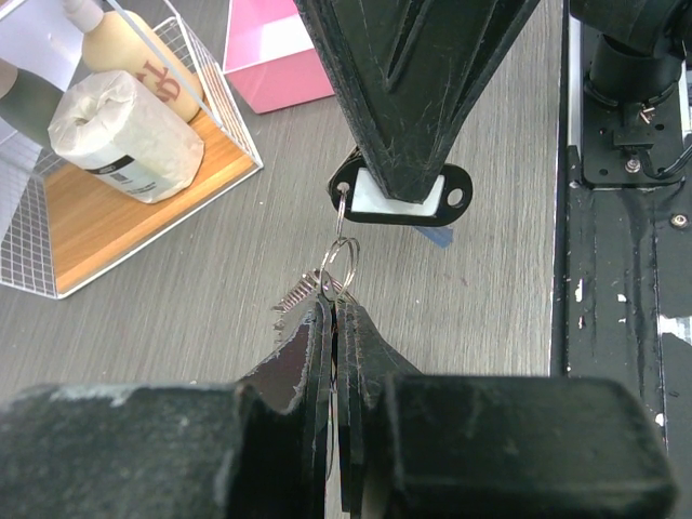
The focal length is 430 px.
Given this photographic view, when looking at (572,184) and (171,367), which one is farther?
(171,367)

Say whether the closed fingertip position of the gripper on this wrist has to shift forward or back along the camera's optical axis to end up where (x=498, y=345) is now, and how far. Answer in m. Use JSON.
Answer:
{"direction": "forward", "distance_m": 0.184}

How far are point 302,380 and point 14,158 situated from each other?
2.126 feet

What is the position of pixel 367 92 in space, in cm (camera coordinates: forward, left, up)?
(10.8, -0.5, 4.3)

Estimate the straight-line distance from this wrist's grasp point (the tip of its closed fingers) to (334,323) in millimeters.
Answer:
19

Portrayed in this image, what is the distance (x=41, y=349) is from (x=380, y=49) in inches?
22.07

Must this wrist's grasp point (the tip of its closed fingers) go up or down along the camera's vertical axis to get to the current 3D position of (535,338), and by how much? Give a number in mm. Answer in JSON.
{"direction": "down", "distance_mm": 41}

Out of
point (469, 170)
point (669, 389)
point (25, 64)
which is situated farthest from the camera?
point (25, 64)

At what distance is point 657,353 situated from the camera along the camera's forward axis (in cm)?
29.7

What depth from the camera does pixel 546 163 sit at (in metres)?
0.37

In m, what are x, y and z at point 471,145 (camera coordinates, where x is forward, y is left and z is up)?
(0.399, -0.118, 0.110)

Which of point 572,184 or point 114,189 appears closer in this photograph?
point 572,184

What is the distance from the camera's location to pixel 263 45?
0.53 m

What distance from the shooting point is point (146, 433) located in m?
0.03

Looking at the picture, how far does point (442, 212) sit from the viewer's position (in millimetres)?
141

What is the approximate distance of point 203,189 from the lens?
0.48m

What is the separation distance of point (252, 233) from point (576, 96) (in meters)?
0.34

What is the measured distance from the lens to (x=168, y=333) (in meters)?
0.44

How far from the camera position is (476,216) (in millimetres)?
374

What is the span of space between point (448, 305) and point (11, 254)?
1.623 feet

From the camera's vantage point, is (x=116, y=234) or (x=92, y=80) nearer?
(x=92, y=80)

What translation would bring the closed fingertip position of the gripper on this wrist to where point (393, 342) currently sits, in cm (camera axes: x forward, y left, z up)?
(21.3, -4.3, -5.0)

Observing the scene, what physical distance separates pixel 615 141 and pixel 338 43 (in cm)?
33.2

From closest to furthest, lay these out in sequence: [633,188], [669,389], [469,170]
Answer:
[669,389] → [633,188] → [469,170]

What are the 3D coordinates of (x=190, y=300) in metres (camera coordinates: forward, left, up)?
(0.447, 0.165, -0.040)

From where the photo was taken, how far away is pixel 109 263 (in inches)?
19.51

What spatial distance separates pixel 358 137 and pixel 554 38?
1.292 ft
